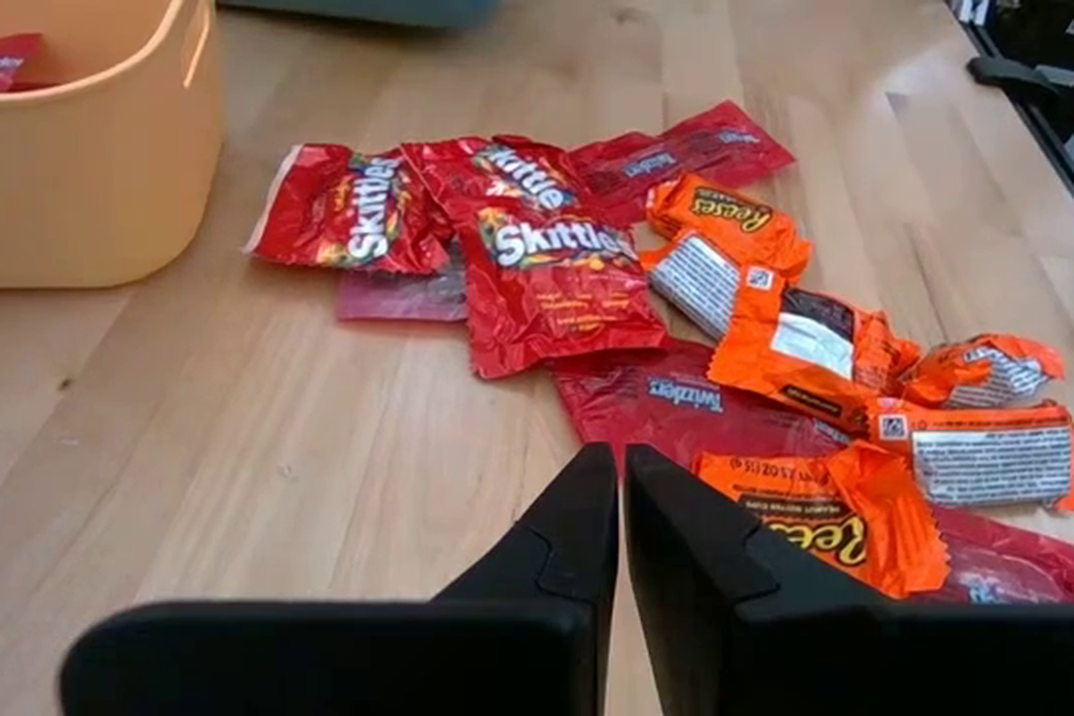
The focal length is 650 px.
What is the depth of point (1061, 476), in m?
0.217
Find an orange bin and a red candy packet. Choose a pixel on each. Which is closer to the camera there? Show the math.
Orange bin: at (68, 166), depth ≈ 17.0 cm
Red candy packet: at (351, 217), depth ≈ 23.8 cm
Comparison: 17.0 < 23.8
Answer: orange bin
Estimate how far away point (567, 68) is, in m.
0.357
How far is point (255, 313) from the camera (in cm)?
22.1
